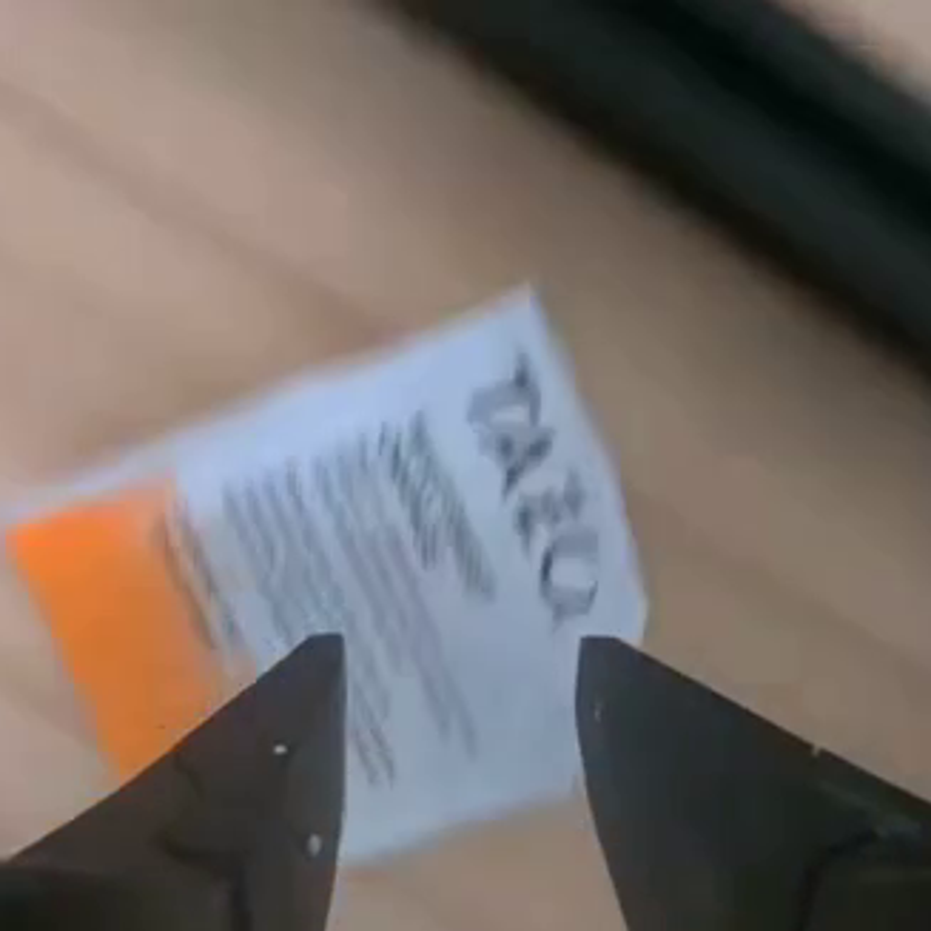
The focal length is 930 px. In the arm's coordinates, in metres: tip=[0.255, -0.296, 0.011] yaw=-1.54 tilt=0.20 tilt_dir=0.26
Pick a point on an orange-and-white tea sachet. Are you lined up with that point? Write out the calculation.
Orange-and-white tea sachet: at (340, 582)
Going straight down, the gripper lands at: (469, 626)
Gap right in the picture ≈ -0.018 m
Gap up in the picture ≈ 0.006 m
Picture right, in the arm's axes = (cos(yaw), sin(yaw)) = (cos(-1.54), sin(-1.54)) = (0.031, -1.000)
Picture up, in the arm's axes = (-sin(yaw), cos(yaw)) = (1.000, 0.031)
Move = gap right · picture right + gap up · picture up = -0.018 · (0.031, -1.000) + 0.006 · (1.000, 0.031) = (0.005, 0.018) m
New position = tip + move = (0.255, -0.296) + (0.005, 0.018) = (0.260, -0.278) m
Length of the move = √(0.005² + 0.018²) = 0.019 m
Lined up (within 0.02 m)? 0.019 < 0.02, so yes
